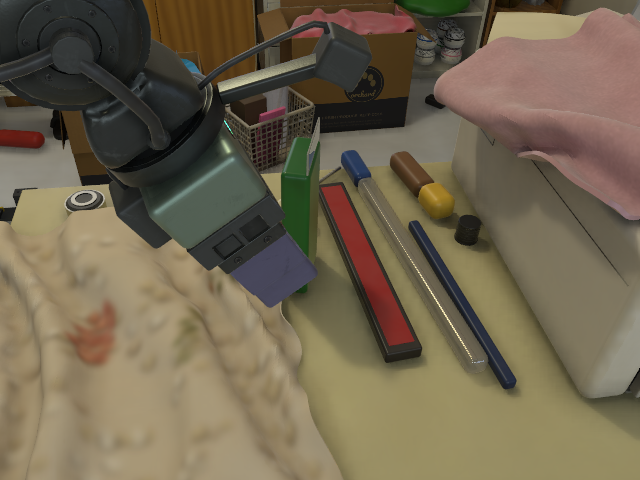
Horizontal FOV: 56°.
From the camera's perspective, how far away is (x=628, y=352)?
0.545 metres

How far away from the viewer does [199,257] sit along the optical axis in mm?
320

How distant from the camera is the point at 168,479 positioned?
0.514 metres

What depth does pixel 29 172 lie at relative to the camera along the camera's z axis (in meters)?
2.119

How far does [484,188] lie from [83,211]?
50.0cm

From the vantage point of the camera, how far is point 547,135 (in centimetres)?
58.7

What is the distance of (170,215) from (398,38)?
2047 mm

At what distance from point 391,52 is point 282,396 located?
1.866 m

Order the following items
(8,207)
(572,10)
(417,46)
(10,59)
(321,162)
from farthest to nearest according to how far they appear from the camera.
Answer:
1. (417,46)
2. (572,10)
3. (321,162)
4. (8,207)
5. (10,59)

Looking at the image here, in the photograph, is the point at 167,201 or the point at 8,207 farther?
the point at 8,207

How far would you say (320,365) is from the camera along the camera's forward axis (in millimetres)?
619

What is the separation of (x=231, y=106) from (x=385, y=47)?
597 mm

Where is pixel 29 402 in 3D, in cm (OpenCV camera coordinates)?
(-27.3, 15.3, 57.1)

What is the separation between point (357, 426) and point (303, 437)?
0.184 feet

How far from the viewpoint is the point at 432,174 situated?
88.5cm

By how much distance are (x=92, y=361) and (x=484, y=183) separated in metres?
0.506

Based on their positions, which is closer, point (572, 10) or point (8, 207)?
point (8, 207)

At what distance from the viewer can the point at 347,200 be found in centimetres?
80.3

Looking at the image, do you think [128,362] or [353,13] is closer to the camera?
[128,362]

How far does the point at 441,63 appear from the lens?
2813mm

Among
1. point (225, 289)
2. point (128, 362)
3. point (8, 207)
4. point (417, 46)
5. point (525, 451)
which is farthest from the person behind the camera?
point (417, 46)

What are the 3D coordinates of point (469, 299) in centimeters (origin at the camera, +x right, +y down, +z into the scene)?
(17.2, 6.8, 69.6)

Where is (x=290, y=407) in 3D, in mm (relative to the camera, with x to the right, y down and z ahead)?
(-27, 153, 556)
